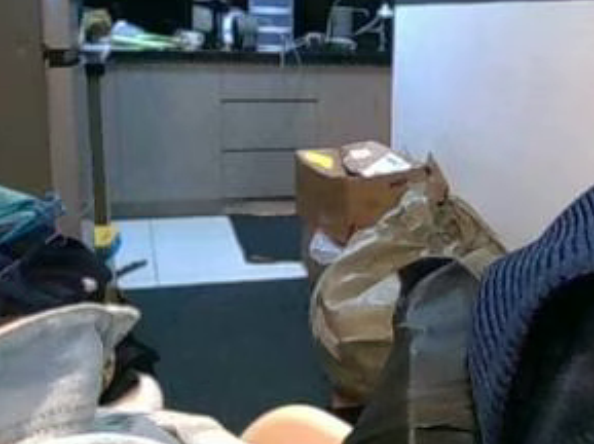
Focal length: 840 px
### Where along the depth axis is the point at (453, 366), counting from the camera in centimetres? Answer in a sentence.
From the viewpoint of this photo, the point at (453, 366) is 7.5 cm away.

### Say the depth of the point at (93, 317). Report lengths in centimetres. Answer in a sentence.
The image puts the point at (93, 317) at a depth of 29.3 cm.

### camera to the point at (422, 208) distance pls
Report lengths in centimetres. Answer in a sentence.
The range from the camera to the point at (422, 208) is 169.2 cm.

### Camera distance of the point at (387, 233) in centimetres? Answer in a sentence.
The point at (387, 233) has a depth from the camera of 164.9 cm.

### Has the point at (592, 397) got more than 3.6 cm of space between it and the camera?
yes

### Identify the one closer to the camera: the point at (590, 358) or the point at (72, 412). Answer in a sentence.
Out of the point at (590, 358) and the point at (72, 412), closest to the camera is the point at (590, 358).

